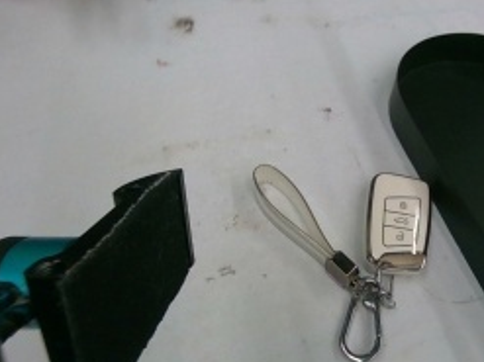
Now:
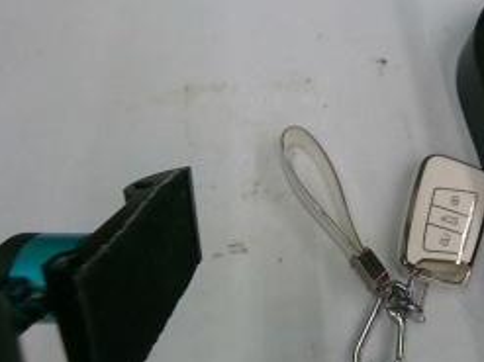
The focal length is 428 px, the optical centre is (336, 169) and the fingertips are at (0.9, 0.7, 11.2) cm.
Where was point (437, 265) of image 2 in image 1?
[397, 257]
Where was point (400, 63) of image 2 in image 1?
[342, 110]
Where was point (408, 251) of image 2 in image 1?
[372, 249]
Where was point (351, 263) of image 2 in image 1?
[326, 268]
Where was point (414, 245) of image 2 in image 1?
[376, 243]
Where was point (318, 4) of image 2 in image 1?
[268, 72]
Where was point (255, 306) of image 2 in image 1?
[248, 316]
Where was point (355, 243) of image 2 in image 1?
[328, 249]
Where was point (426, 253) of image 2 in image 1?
[386, 248]
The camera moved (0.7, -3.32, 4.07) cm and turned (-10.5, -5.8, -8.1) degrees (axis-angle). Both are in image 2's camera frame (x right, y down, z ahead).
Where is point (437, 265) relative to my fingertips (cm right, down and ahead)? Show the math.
In image 1: (397, 257)
Lens distortion: small
Corrected for the turn = (397, 257) rotated by (10.5, 5.8, 8.1) degrees = (433, 189)
Disparity in y = 189 - 265 = -76 px
Pixels from centre = 189 - 169 = 20 px
Depth = (focal length * move down - pixels from centre * move ahead) / disparity = (428 * (-3.32) - 20 * 4.07) / (-76) = (-1420.96 - 81.4) / (-76) = -1502.36 / (-76) = 19.8 cm
Right of the camera = (x - centre x) * depth / focal length = (437 - 336) * 19.8 / 428 = 4.7 cm
Down from the camera = (y - centre y) * depth / focal length = (265 - 169) * 19.8 / 428 = 4.4 cm
From the fingertips = (right, down, depth) - fingertips = (4.7, 4.4, 19.8) - (0.9, 0.7, 11.2) = (3.8, 3.7, 8.6) cm
Between the fingers? no
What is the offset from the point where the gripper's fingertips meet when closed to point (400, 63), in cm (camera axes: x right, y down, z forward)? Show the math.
In image 1: (342, 110)
Lens distortion: small
Corrected for the turn = (342, 110) rotated by (10.5, 5.8, 8.1) degrees = (401, 31)
Disparity in y = 31 - 63 = -32 px
Pixels from centre = 31 - 169 = -138 px
Depth = (focal length * move down - pixels from centre * move ahead) / disparity = (428 * (-3.32) - (-138) * 4.07) / (-32) = (-1420.96 - (-561.66)) / (-32) = -859.3 / (-32) = 26.9 cm
Right of the camera = (x - centre x) * depth / focal length = (400 - 336) * 26.9 / 428 = 4.0 cm
Down from the camera = (y - centre y) * depth / focal length = (63 - 169) * 26.9 / 428 = -6.7 cm
From the fingertips = (right, down, depth) - fingertips = (4.0, -6.7, 26.9) - (0.9, 0.7, 11.2) = (3.1, -7.4, 15.7) cm
Between the fingers? no
